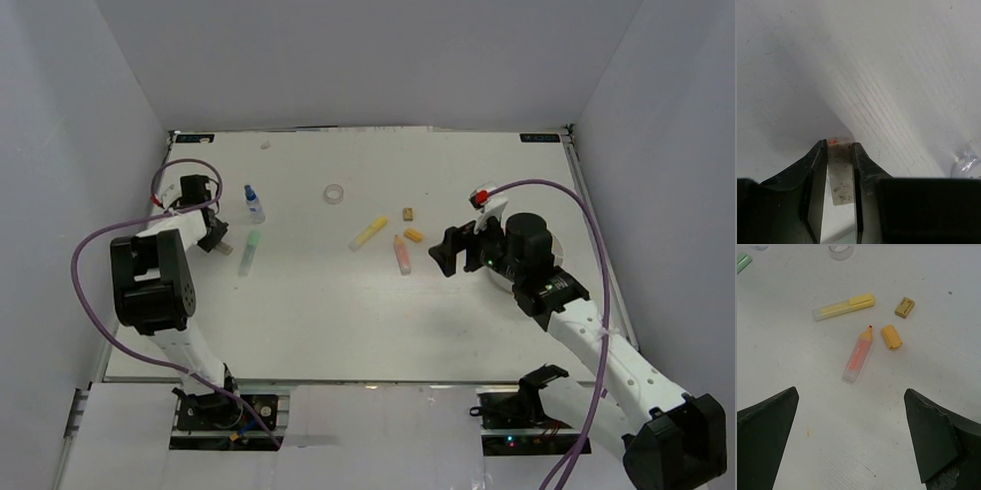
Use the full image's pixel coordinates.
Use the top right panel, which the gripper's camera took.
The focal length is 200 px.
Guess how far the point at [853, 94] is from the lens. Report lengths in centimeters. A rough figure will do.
15 centimeters
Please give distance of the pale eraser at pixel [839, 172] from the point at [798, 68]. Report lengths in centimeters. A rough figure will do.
8 centimeters
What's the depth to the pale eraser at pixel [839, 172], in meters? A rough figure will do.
0.15 meters
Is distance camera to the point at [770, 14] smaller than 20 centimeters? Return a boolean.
True
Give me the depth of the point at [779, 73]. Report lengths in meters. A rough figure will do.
0.13 meters
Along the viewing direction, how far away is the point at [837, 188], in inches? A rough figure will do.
6 inches
